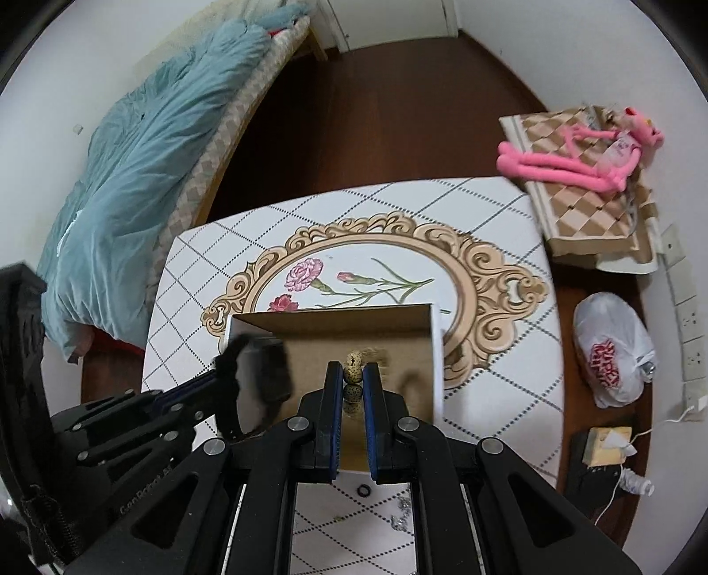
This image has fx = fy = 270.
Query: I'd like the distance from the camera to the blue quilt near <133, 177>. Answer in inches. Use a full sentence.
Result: Looking through the camera, the blue quilt near <133, 177> is about 14.7 in away.
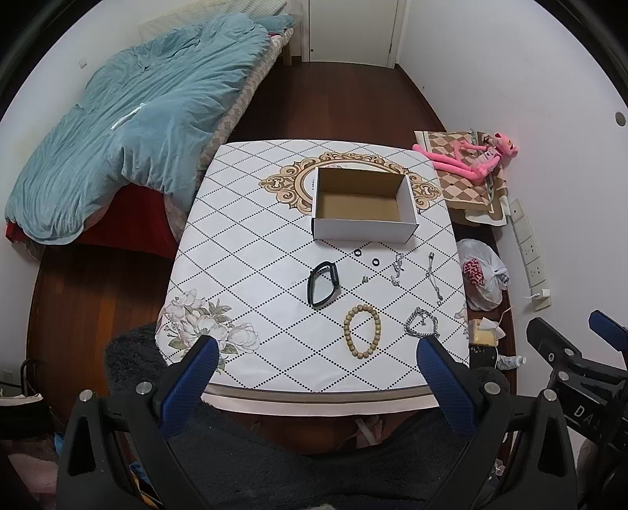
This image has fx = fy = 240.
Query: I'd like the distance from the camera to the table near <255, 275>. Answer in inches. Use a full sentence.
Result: Looking through the camera, the table near <255, 275> is about 15.9 in away.
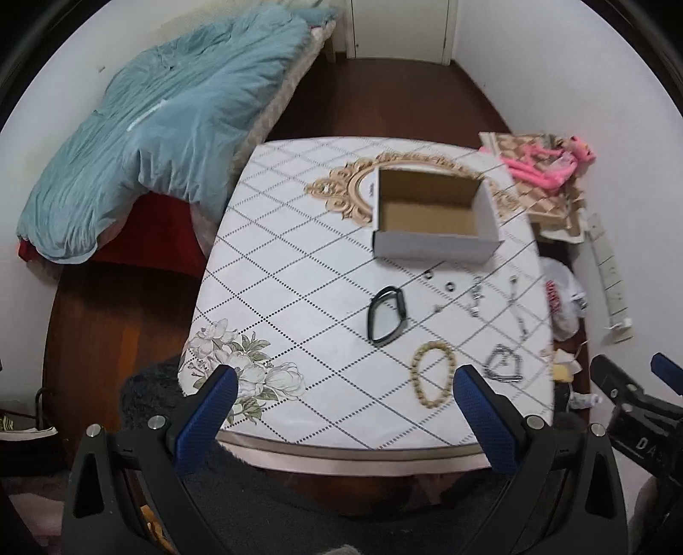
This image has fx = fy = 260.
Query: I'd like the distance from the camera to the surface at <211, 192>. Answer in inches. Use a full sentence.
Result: Looking through the camera, the surface at <211, 192> is about 15.8 in away.
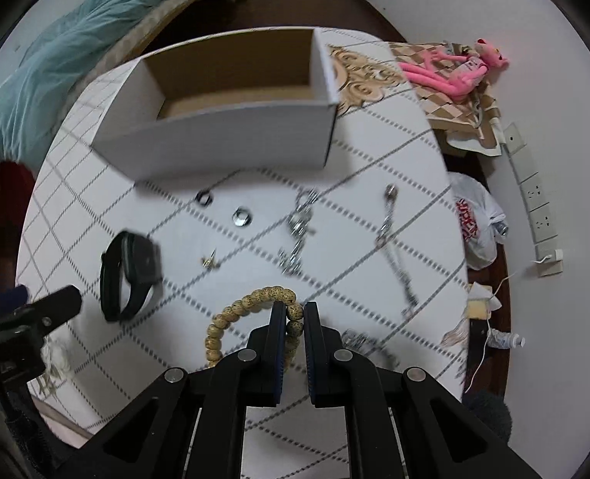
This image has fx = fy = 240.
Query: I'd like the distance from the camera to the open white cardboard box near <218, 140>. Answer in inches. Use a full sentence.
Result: Looking through the camera, the open white cardboard box near <218, 140> is about 6.2 in away.
